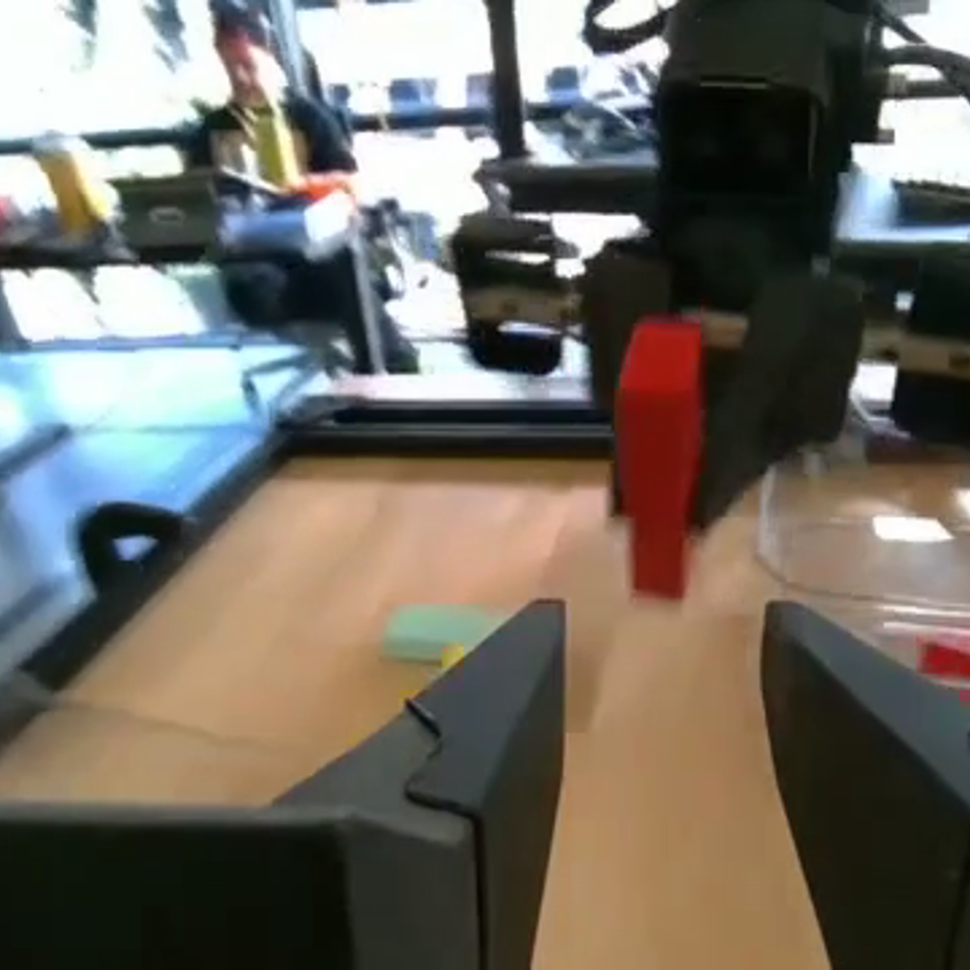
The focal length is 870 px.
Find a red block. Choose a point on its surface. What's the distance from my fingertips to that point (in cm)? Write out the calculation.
Where the fingertips would meet: pixel (660, 645), depth ~ 11.0 cm
Red block: pixel (658, 405), depth ~ 20.2 cm
Ahead = object depth - fingertip depth = 20.2 - 11.0 = 9.2 cm
Right of the fingertips ~ 0.8 cm
Down from the fingertips ~ -3.9 cm
Straight-line distance = sqrt(ahead**2 + right**2 + down**2) = sqrt(9.2**2 + 0.8**2 + (-3.9)**2) = 10.0 cm
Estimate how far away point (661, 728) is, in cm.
43.0
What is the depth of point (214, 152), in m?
2.075
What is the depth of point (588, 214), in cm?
110.8
